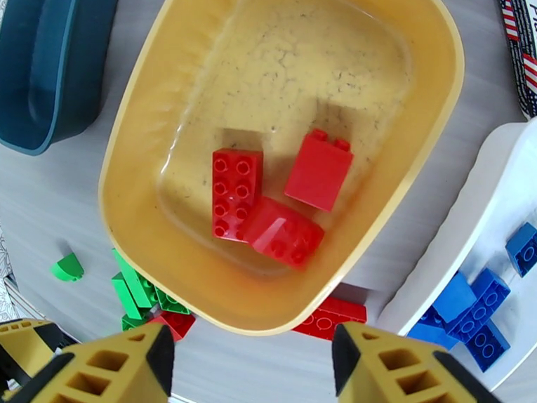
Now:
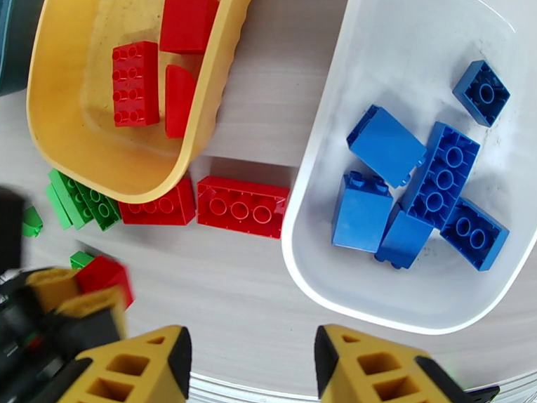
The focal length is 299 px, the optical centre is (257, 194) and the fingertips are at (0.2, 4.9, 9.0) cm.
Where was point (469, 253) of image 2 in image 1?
[479, 358]
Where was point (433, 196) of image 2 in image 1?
[468, 323]
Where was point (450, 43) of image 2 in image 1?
[516, 204]
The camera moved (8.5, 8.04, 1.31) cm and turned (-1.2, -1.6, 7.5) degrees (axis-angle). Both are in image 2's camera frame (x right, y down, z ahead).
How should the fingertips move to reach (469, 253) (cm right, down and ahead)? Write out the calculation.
Match in image 1: (479, 358)
Lens distortion: too large to triangulate
Depth by eye ≈ 15.6 cm
Right of the camera ≈ 14.2 cm
Down from the camera ≈ 4.0 cm
From the fingertips = (right, down, depth) − fingertips = (14.2, 4.0, 15.6) − (0.2, 4.9, 9.0) = (14.0, -0.9, 6.6) cm
Would closing now pinch that exact spot? no
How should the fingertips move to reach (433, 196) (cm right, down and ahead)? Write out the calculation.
Match in image 1: (468, 323)
Lens distortion: too large to triangulate
Depth by eye ≈ 16.8 cm
Right of the camera ≈ 11.5 cm
Down from the camera ≈ 0.1 cm
From the fingertips = (right, down, depth) − fingertips = (11.5, 0.1, 16.8) − (0.2, 4.9, 9.0) = (11.3, -4.8, 7.8) cm
Would closing now pinch that exact spot? no
